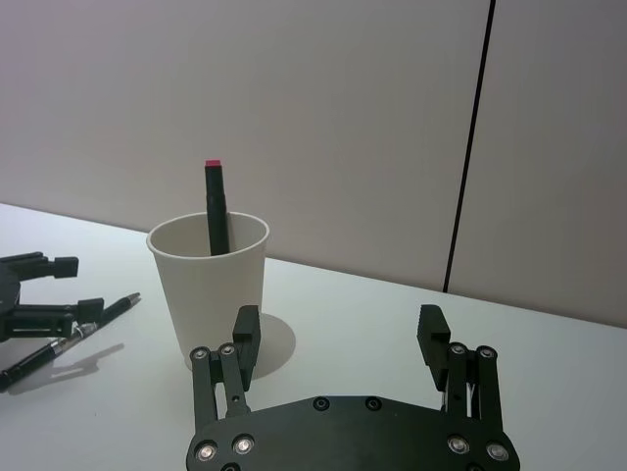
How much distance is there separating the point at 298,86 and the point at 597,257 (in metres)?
0.340

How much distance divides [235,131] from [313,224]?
143mm

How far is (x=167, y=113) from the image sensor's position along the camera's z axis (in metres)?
0.479

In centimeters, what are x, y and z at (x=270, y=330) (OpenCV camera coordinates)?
(-4.2, 8.9, 36.2)

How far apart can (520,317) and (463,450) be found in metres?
0.336

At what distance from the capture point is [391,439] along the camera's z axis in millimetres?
104

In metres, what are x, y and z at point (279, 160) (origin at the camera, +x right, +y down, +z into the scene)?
(-0.041, -0.087, 0.448)

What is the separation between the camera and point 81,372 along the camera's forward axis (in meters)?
0.307

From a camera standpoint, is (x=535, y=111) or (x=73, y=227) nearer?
(x=535, y=111)

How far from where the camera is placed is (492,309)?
40.1 centimetres

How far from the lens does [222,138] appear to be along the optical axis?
1.522ft

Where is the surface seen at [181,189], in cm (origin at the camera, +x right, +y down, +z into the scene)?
(-18.0, -6.1, 51.7)

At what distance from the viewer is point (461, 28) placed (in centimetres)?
33.3

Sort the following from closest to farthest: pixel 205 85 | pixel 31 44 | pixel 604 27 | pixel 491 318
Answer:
pixel 604 27 → pixel 491 318 → pixel 205 85 → pixel 31 44

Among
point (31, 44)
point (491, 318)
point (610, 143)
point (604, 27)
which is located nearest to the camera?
point (604, 27)

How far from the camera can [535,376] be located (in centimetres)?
31.4

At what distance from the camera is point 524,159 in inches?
13.97

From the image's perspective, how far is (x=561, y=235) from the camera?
0.368 meters

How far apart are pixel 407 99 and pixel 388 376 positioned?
0.837 ft

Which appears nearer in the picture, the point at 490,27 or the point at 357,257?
the point at 490,27

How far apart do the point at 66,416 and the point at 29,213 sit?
0.494m

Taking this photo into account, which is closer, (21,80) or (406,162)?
(406,162)

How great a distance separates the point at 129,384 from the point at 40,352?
0.280ft
